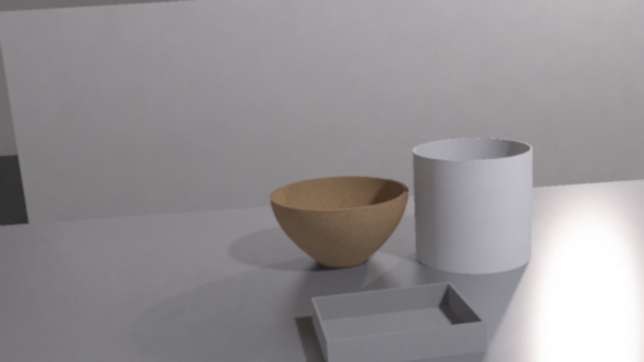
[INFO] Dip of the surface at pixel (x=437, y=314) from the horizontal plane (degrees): 0
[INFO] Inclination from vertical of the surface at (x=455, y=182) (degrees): 0
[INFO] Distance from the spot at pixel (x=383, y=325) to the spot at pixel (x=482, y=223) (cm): 11.5
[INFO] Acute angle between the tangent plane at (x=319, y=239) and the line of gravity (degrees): 30
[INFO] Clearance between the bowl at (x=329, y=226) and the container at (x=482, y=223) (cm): 0.4
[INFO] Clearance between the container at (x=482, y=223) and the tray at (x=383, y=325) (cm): 6.0
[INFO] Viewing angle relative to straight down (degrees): 77
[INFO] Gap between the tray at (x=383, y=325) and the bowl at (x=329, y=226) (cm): 6.5
